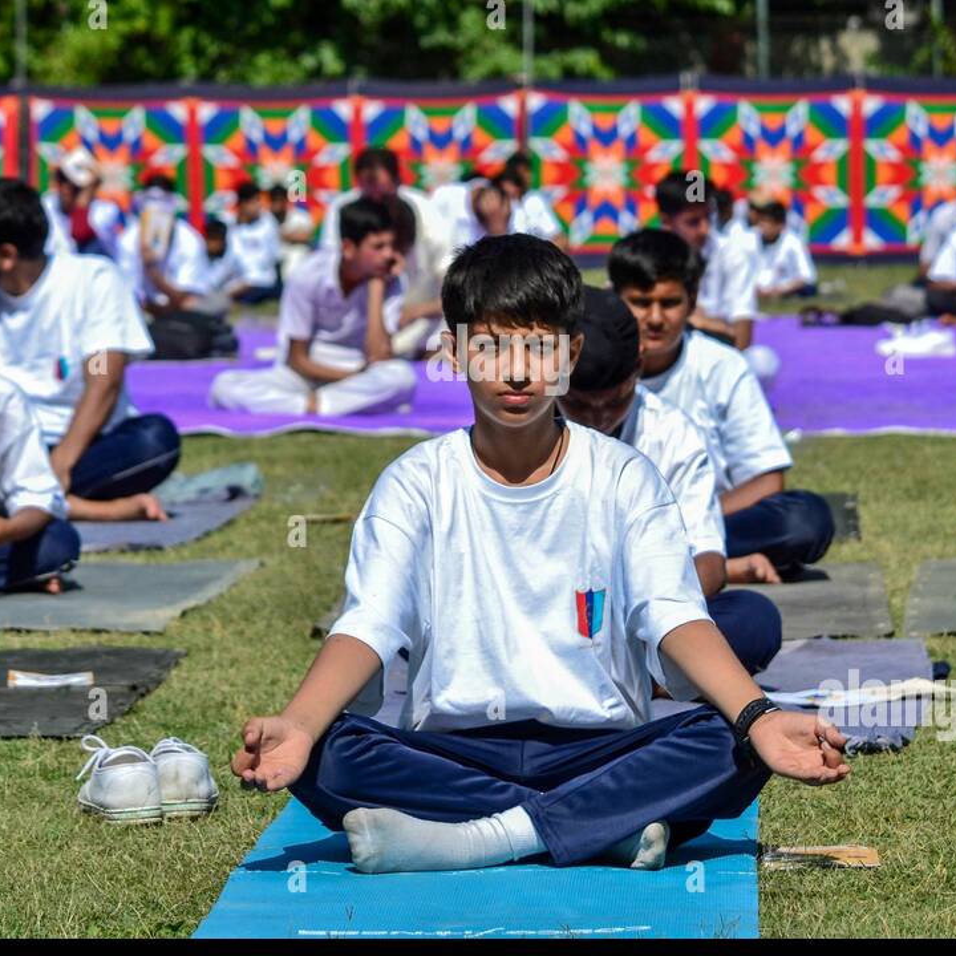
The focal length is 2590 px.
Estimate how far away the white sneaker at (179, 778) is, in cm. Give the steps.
Edges: (177, 738), (193, 816)
Actual size across the view ≈ 19.8 cm
Apparent size = sqrt((193 - 177)^2 + (816 - 738)^2) = 80 px
Distance from the camera = focal length * actual size / apparent size = 2590 * 19.8 / 80 = 641.0 cm
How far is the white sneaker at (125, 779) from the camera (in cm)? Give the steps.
Edges: (122, 745), (123, 824)
Actual size across the view ≈ 19.0 cm
Apparent size = sqrt((123 - 122)^2 + (824 - 745)^2) = 79 px
Distance from the camera = focal length * actual size / apparent size = 2590 * 19.0 / 79 = 622.9 cm
